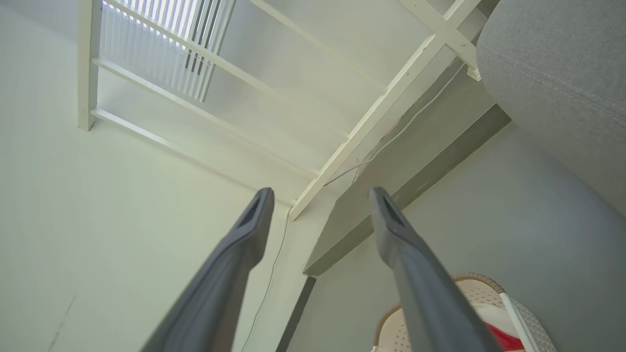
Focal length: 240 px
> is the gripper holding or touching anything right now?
No, the jaws are open with nothing between them.
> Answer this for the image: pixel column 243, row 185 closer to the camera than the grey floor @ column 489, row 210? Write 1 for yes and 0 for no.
0
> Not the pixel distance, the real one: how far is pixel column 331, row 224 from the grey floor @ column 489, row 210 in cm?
60.4 centimetres
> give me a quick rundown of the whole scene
The view is tilted, with two grey gripper fingers reaching up from the bottom edge. A white frame with bars crosses the top in front of pale surfaces, and there's a grey fabric-covered object at the upper right. A perforated beige basket-like container with something red and white in it sits at the bottom, and a thin white cable runs near the frame.
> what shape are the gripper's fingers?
Long, narrow and tapered toward the tips
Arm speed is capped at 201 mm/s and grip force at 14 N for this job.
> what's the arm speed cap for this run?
The arm speed cap is 201 mm/s.
